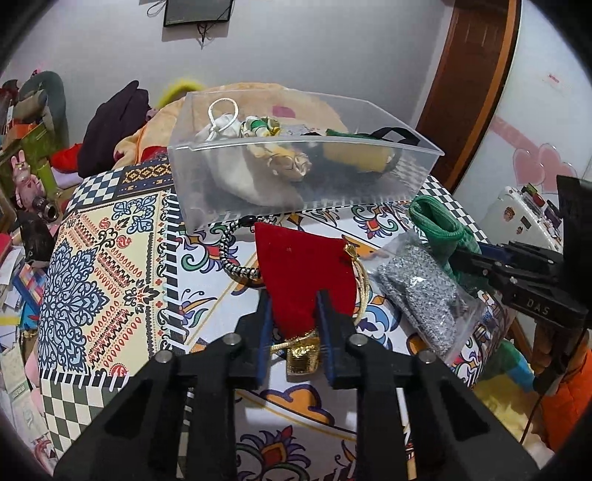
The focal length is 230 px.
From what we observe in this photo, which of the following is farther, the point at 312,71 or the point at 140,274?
the point at 312,71

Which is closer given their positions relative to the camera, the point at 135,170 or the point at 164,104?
the point at 135,170

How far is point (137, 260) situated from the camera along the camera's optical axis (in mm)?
144

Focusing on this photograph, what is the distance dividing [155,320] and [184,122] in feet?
0.474

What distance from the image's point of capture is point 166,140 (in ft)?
1.651

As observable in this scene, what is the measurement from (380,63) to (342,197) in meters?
1.948

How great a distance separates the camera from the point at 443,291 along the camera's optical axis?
0.424 ft

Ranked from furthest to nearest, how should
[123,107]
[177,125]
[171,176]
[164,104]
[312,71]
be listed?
[312,71] → [164,104] → [123,107] → [171,176] → [177,125]

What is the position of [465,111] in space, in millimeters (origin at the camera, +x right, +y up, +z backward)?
(1482, 1122, -1338)

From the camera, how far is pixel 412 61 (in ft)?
4.584

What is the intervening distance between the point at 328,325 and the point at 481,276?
147mm

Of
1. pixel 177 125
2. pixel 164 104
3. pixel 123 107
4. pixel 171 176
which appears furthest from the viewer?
pixel 164 104

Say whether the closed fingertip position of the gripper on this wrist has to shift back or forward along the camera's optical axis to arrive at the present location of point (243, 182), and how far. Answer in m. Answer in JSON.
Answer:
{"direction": "forward", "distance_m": 0.024}

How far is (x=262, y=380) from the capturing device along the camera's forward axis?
0.065m

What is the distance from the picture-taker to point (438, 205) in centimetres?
15.9

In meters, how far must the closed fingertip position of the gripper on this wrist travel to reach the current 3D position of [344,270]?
0.040

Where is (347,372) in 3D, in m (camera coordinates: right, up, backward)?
(0.017, -0.044, -0.064)

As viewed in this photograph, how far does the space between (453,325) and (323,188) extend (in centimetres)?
14.9

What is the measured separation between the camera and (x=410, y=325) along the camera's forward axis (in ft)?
0.465

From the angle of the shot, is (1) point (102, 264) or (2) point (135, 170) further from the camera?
(2) point (135, 170)

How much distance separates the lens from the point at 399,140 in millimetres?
228

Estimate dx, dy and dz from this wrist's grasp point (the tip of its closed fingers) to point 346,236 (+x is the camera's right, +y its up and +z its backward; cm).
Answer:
(4.3, 3.7, -6.1)

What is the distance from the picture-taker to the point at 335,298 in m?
0.135

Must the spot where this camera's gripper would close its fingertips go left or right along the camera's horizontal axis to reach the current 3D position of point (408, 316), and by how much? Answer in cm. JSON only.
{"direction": "right", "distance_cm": 7.5}

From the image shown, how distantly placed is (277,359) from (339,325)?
0.178 feet

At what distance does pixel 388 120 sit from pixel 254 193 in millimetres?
219

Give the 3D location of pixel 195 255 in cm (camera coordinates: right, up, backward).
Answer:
(-7.5, -1.2, -15.7)
